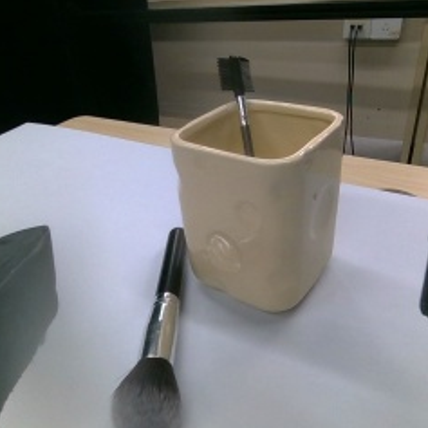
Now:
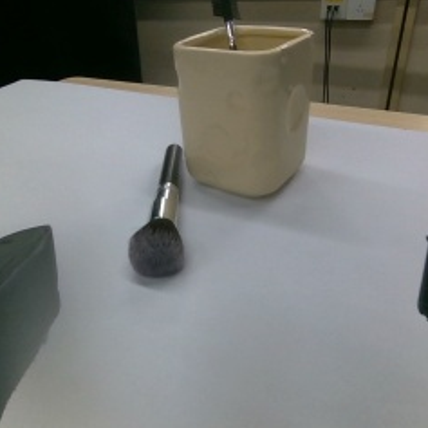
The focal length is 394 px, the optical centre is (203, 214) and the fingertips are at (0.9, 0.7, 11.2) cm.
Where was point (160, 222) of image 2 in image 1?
[152, 368]
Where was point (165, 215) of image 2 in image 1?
[158, 352]
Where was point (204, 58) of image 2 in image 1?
[210, 161]
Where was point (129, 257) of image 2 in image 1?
[111, 420]
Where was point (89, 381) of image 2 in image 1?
out of view
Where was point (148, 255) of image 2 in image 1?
[134, 426]
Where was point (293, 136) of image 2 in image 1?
[318, 238]
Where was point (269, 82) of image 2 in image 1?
[289, 194]
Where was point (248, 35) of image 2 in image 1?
[264, 111]
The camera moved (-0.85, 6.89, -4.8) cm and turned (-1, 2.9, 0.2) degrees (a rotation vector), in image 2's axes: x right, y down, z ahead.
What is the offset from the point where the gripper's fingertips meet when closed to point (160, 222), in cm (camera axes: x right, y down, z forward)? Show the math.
Same point in image 1: (152, 368)
Lens distortion: small
Corrected for the turn = (152, 368) rotated by (1, -2.9, -0.2) degrees = (133, 362)
Parallax in y = 362 - 222 = 140 px
Pixels from centre = 362 - 214 = 148 px
Depth = (focal length * move down - pixels from centre * move ahead) / parallax = (394 * 6.89 - 148 * (-4.8)) / 140 = (2714.66 - (-710.4)) / 140 = 3425.06 / 140 = 24.5 cm
Right of the camera = (x - centre x) * depth / focal length = (160 - 203) * 24.5 / 394 = -2.7 cm
Down from the camera = (y - centre y) * depth / focal length = (222 - 214) * 24.5 / 394 = 0.5 cm
From the fingertips = (right, down, depth) - fingertips = (-2.7, 0.5, 24.5) - (0.9, 0.7, 11.2) = (-3.6, -0.2, 13.3) cm
Would the fingertips close on that exact spot? no
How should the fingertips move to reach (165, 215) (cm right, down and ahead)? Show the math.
Same point in image 1: (158, 352)
Lens distortion: small
Corrected for the turn = (158, 352) rotated by (1, -2.9, -0.2) degrees = (138, 345)
Parallax in y = 345 - 215 = 130 px
Pixels from centre = 345 - 214 = 131 px
Depth = (focal length * move down - pixels from centre * move ahead) / parallax = (394 * 6.89 - 131 * (-4.8)) / 130 = (2714.66 - (-628.8)) / 130 = 3343.46 / 130 = 25.7 cm
Right of the camera = (x - centre x) * depth / focal length = (165 - 203) * 25.7 / 394 = -2.5 cm
Down from the camera = (y - centre y) * depth / focal length = (215 - 214) * 25.7 / 394 = 0.1 cm
From the fingertips = (right, down, depth) - fingertips = (-2.5, 0.1, 25.7) - (0.9, 0.7, 11.2) = (-3.4, -0.6, 14.5) cm
Would the fingertips close on that exact spot? no
